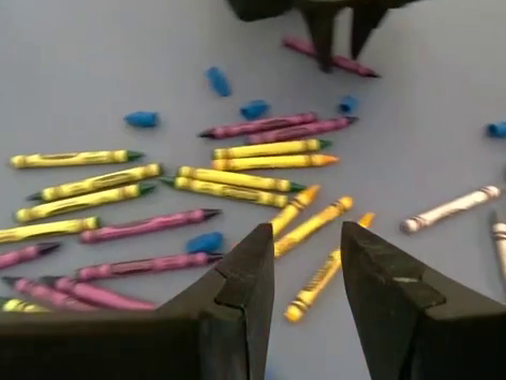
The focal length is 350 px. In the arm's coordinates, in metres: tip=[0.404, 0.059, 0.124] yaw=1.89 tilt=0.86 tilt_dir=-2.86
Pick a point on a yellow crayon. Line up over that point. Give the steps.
Yellow crayon: at (299, 305)
Going straight down, the gripper lands at: (285, 309)
Offset right in the picture ≈ 0.008 m
Offset up in the picture ≈ 0.002 m
Picture right, in the arm's axes = (cos(yaw), sin(yaw)) = (cos(1.89), sin(1.89)) = (-0.314, 0.949)
Picture up, in the arm's axes = (-sin(yaw), cos(yaw)) = (-0.949, -0.314)
Move = offset right · picture right + offset up · picture up = 0.008 · (-0.314, 0.949) + 0.002 · (-0.949, -0.314) = (-0.004, 0.007) m
New position = tip + move = (0.404, 0.059) + (-0.004, 0.007) = (0.400, 0.066) m
Distance to move = √((-0.004)² + 0.007²) = 0.008 m
Lined up before the move (within 0.02 m)? 0.008 < 0.02, so yes
